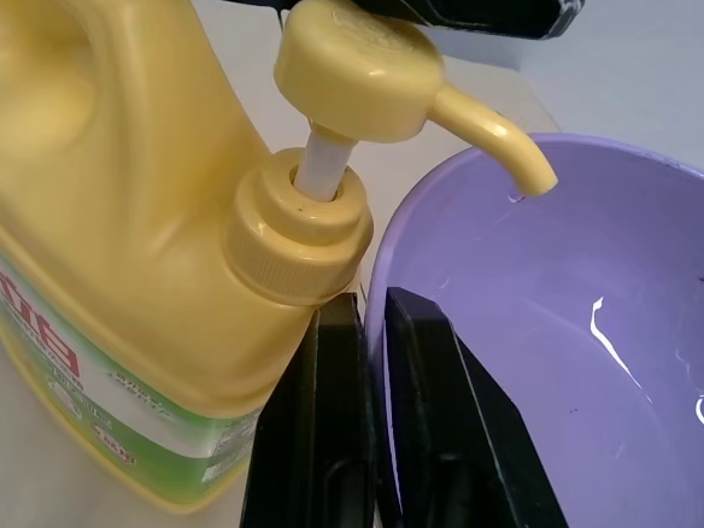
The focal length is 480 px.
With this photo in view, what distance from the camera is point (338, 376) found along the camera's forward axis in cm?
6.9

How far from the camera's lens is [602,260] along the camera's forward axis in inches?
5.80

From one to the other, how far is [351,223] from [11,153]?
87 millimetres

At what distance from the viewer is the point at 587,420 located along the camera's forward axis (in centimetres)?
14.4

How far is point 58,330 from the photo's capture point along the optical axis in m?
0.127

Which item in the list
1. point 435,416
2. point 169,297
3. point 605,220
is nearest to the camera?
point 435,416

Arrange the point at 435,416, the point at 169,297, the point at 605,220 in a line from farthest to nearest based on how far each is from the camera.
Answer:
the point at 605,220
the point at 169,297
the point at 435,416

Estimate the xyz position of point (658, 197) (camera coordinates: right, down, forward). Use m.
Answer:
(0.087, -0.019, 0.134)

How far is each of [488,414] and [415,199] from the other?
4.9cm

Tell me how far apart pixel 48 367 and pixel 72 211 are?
0.251 feet

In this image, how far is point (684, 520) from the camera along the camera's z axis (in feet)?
0.446

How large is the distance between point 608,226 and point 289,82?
0.109 meters

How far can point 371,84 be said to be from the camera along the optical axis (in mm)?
74

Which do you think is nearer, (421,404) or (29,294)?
(421,404)

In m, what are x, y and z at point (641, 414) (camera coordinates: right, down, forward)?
(0.090, 0.047, 0.146)

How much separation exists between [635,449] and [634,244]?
0.204ft

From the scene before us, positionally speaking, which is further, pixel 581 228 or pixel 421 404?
pixel 581 228

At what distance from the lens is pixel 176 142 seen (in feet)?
0.358

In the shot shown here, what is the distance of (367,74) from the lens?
7.4 centimetres

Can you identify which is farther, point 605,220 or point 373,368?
point 605,220

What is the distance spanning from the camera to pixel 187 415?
117mm

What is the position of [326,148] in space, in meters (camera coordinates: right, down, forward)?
(-0.005, -0.022, 0.090)

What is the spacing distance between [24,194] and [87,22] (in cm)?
4.3
